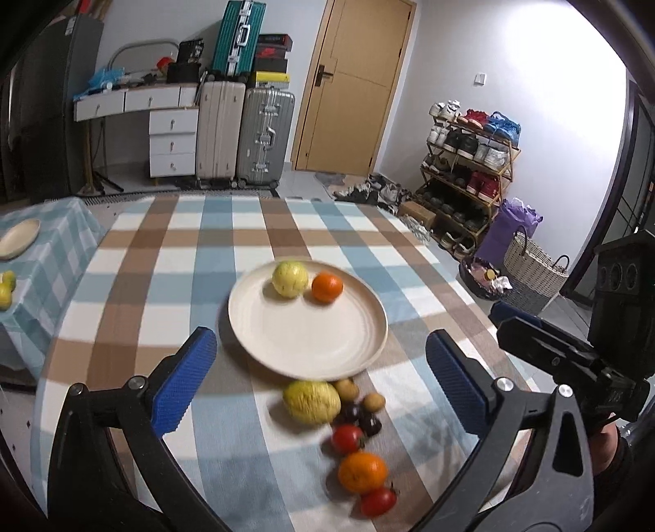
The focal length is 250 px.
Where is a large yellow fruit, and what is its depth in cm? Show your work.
Pixel: (290, 276)
Opposite edges: (290, 261), (290, 298)
Apparent size = 298 − 261 = 37 px
Actual size ≈ 5.6 cm
Depth = focal length × actual size / apparent size = 250 × 5.6 / 37 = 37.8 cm
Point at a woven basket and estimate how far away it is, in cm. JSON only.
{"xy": [537, 278], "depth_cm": 92.7}
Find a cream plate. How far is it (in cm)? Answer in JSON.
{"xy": [306, 339], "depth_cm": 33.5}
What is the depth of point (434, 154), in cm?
188.9
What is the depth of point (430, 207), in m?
1.957
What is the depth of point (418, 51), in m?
2.119
